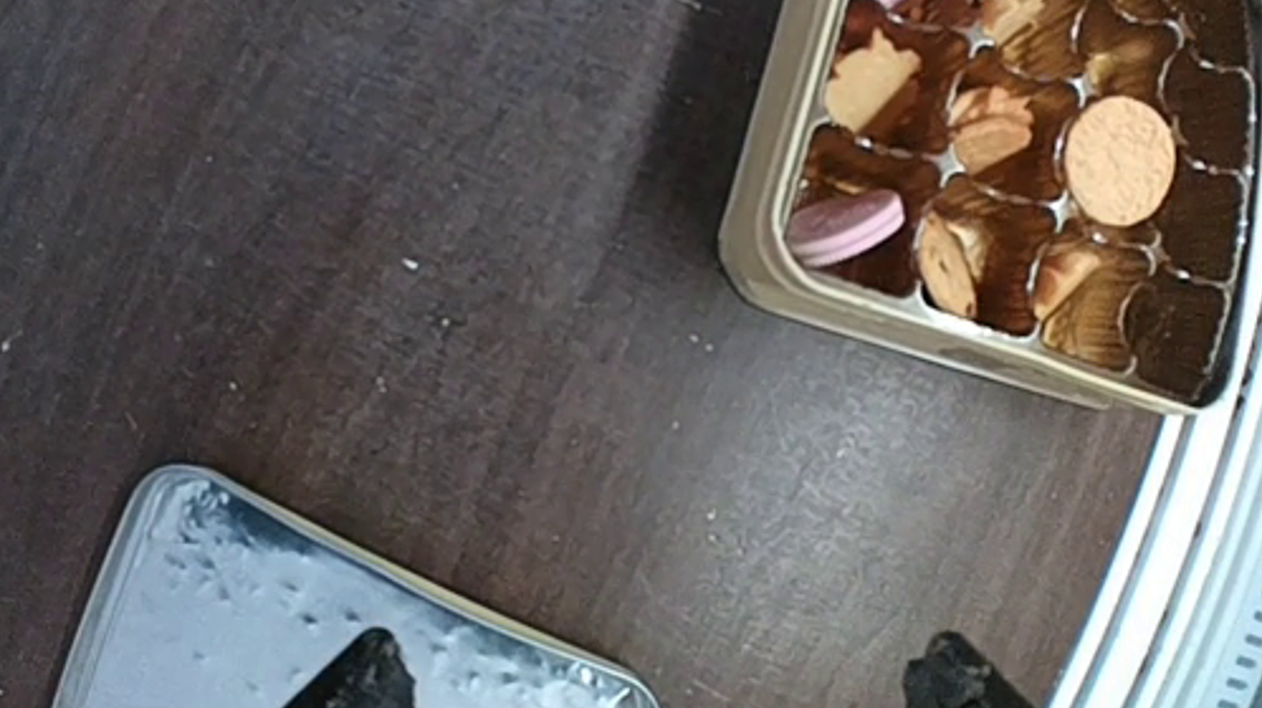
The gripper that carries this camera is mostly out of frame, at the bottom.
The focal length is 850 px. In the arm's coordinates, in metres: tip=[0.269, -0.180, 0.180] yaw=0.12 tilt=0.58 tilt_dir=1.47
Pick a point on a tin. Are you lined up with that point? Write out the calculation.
Tin: at (795, 115)
Spot straight below the gripper: (584, 480)
Error right in the image ≈ 0.054 m
Error up in the image ≈ 0.105 m
Image right, in the arm's axes = (cos(yaw), sin(yaw)) = (cos(0.12), sin(0.12)) = (0.993, 0.120)
Image up, in the arm's axes = (-sin(yaw), cos(yaw)) = (-0.120, 0.993)
Move = error right × image right + error up × image up = 0.054 × (0.993, 0.120) + 0.105 × (-0.120, 0.993) = (0.041, 0.111) m
New position = tip + move = (0.269, -0.180) + (0.041, 0.111) = (0.310, -0.069) m
Length of the move = √(0.041² + 0.111²) = 0.118 m
Lined up (within 0.02 m)? 0.118 ≥ 0.02, so no
